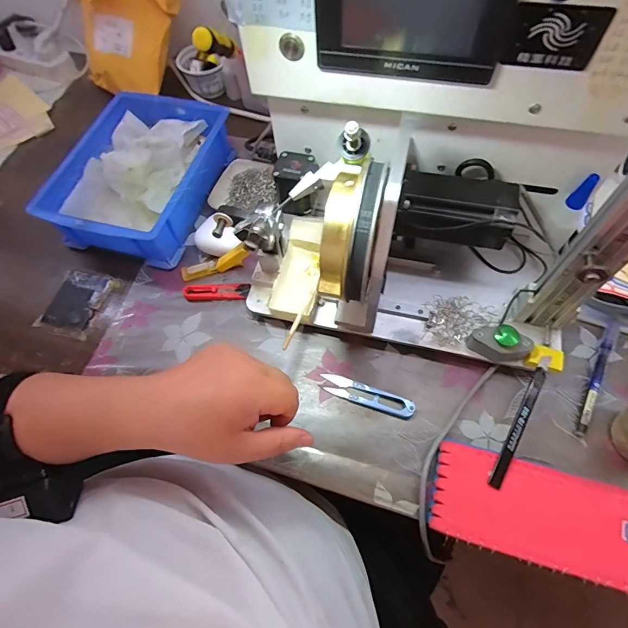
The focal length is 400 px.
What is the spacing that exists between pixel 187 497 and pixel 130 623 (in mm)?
93

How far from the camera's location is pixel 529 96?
0.31 metres

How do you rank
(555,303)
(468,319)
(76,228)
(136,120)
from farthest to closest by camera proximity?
(136,120) > (76,228) > (468,319) > (555,303)

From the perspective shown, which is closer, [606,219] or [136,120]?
[606,219]

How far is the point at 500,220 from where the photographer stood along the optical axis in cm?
38.2

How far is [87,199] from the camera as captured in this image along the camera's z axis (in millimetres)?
530

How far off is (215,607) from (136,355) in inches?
12.16

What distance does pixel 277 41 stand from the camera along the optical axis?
32.1cm

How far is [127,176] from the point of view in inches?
20.79

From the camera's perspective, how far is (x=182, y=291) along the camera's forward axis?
1.659ft

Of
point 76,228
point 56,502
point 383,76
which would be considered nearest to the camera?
point 56,502

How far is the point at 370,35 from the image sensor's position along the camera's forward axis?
13.48 inches

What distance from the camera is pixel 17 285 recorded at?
23.36 inches

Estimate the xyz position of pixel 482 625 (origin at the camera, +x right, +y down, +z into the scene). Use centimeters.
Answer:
(36.3, 67.2, 85.7)

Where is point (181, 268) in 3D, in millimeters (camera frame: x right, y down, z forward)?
(-176, -61, 527)

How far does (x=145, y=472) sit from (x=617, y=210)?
1.354 feet

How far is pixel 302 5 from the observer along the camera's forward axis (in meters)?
0.29

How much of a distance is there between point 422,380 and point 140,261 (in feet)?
1.30

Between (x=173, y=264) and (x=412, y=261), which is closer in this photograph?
(x=412, y=261)

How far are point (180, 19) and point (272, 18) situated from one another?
0.39m

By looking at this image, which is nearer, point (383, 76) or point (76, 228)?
point (383, 76)

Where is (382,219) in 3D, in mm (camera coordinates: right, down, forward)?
(51, -70, 296)

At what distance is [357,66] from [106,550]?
395 millimetres
